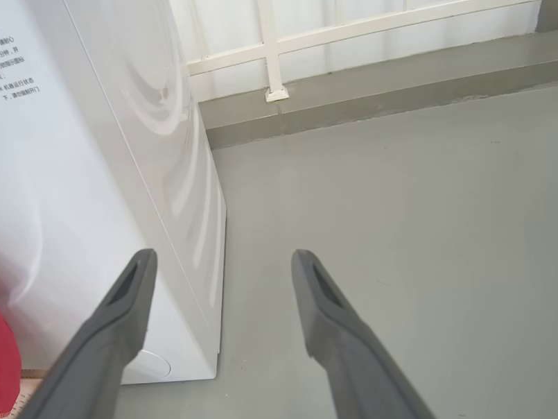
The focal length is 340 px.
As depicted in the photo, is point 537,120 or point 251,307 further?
point 537,120

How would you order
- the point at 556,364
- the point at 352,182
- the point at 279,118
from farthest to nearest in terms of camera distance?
the point at 279,118
the point at 352,182
the point at 556,364

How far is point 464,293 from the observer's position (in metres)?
0.55

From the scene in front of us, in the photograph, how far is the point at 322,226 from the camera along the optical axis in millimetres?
699

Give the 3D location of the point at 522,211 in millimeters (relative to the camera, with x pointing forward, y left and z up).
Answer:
(664, -416, -3)

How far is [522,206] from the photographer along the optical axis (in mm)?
674

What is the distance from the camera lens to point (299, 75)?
1046 millimetres

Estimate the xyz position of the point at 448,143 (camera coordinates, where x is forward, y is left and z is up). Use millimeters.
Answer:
(869, -389, 155)

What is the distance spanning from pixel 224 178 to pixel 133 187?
0.62 m

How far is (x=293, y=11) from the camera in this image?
886 millimetres

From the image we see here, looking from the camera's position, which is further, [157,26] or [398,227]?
[398,227]

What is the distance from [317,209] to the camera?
74.3cm

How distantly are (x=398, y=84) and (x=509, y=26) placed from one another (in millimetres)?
394

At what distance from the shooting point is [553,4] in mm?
1034

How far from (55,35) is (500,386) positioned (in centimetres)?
56.6

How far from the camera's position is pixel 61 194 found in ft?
0.79

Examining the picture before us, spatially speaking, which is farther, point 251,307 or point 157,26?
point 251,307

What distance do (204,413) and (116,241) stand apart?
292 millimetres

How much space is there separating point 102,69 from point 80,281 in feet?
0.65

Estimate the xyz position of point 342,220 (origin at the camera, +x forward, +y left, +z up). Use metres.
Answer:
(0.705, -0.122, -0.023)

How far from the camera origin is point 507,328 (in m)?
0.50

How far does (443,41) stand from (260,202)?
751 mm

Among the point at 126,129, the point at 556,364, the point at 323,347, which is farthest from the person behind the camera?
the point at 556,364
